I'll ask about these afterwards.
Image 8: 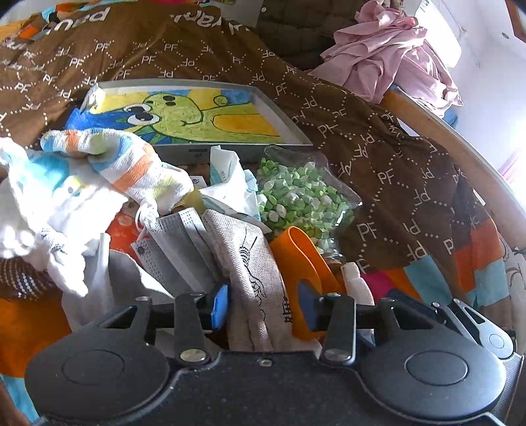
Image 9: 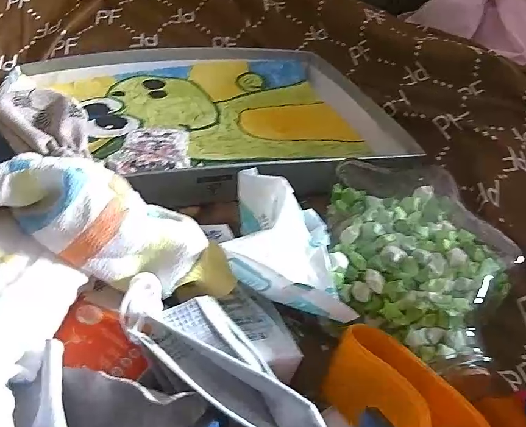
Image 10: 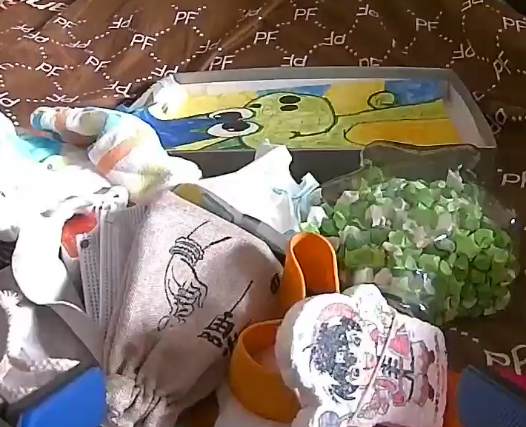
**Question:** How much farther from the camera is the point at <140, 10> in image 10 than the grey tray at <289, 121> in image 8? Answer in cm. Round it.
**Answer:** 37

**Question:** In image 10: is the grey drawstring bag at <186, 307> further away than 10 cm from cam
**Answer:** yes

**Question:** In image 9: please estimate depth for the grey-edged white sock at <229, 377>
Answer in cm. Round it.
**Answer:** 16

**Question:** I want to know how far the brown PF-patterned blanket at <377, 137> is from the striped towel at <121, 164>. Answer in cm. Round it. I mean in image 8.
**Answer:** 45

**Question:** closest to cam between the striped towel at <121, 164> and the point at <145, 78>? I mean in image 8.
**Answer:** striped towel at <121, 164>

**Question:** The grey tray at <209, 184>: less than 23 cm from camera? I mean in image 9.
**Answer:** no

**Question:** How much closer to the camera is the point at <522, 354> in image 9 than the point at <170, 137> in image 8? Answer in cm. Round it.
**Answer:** 7

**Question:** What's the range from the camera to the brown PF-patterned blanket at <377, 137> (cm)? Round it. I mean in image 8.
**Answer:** 43

